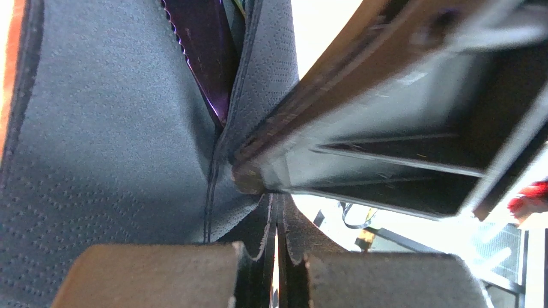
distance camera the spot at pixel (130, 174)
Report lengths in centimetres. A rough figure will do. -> I'd estimate 8 cm.
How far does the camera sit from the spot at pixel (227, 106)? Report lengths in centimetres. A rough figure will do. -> Close to 10 cm.
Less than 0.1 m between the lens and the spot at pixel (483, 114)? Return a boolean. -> True
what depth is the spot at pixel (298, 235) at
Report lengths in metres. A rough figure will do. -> 0.08 m.
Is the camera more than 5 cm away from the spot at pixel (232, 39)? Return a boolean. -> True
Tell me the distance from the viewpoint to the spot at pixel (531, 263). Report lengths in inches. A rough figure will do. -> I'd say 135 in.
